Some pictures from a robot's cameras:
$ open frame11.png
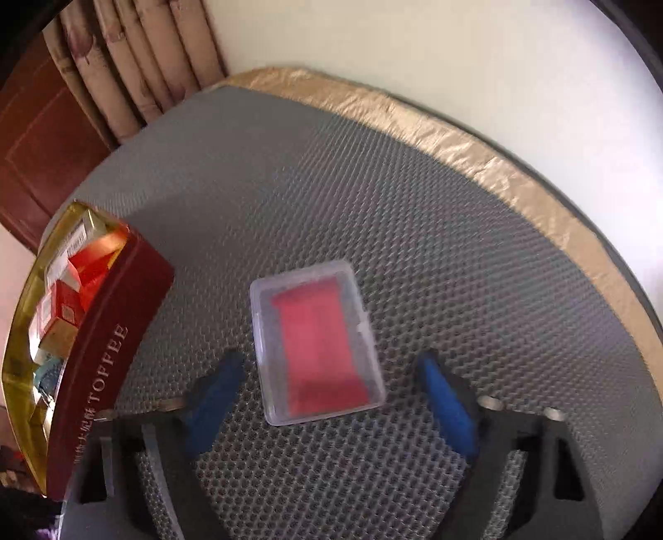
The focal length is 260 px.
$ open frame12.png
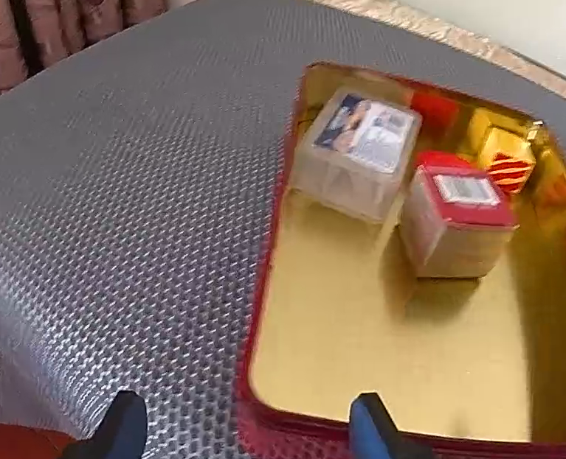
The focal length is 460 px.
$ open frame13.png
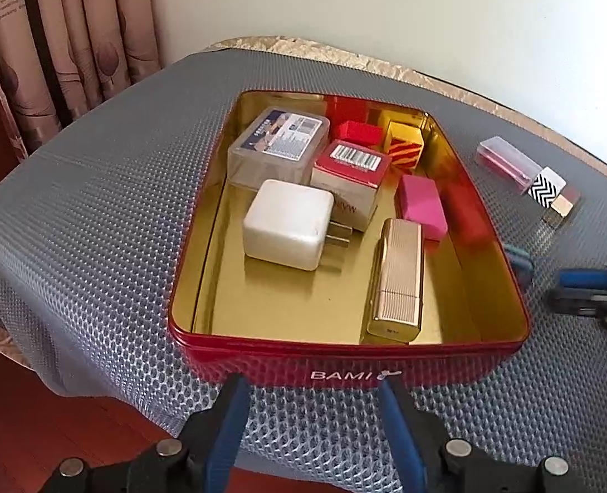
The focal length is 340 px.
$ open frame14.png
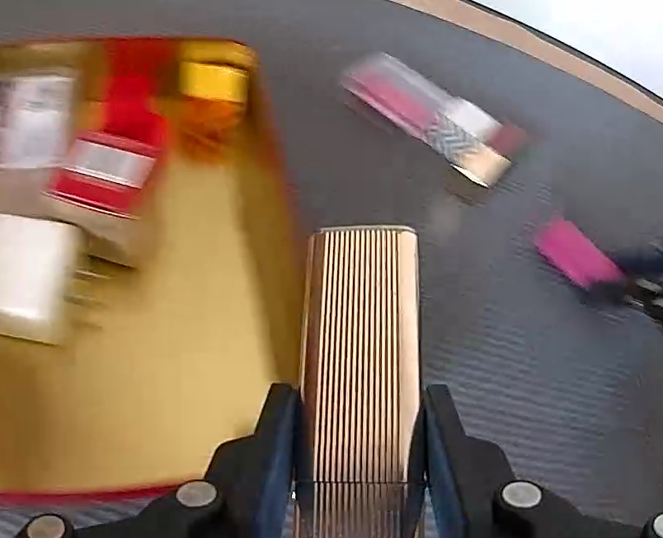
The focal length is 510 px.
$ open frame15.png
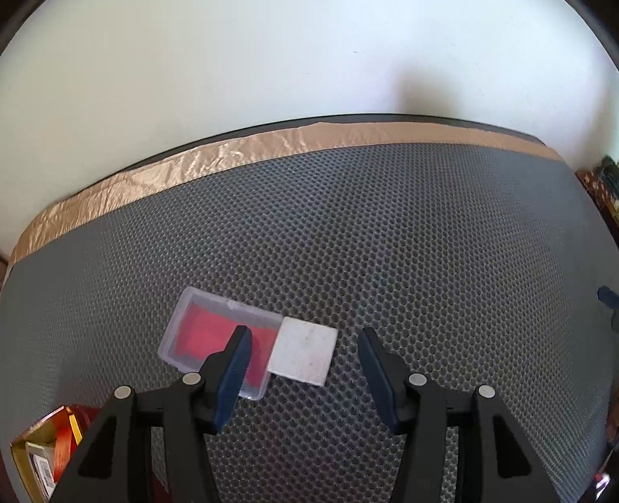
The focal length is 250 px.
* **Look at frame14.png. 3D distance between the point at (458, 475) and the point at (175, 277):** 20.5 cm.
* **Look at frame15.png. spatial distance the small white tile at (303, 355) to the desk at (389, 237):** 10.5 cm.
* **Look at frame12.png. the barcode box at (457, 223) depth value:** 22.1 cm.
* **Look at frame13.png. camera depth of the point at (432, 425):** 7.9 cm.
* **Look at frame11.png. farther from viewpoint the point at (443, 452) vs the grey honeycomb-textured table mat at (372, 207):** The grey honeycomb-textured table mat at (372, 207).
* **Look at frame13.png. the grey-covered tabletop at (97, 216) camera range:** 25.6 cm.
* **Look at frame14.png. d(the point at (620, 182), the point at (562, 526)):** 42.1 cm.
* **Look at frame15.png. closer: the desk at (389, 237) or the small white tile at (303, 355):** The small white tile.
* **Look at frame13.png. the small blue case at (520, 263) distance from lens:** 22.4 cm.
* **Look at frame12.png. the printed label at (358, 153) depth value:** 26.0 cm.
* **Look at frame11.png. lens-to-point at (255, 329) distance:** 13.6 cm.
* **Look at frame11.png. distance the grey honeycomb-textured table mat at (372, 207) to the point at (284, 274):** 7.6 cm.
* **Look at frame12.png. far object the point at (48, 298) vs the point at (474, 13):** The point at (474, 13).
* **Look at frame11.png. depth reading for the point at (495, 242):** 14.6 cm.
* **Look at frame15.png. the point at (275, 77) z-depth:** 23.4 cm.
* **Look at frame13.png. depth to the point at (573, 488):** 4.5 cm.
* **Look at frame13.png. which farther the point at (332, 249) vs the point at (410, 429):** The point at (332, 249).
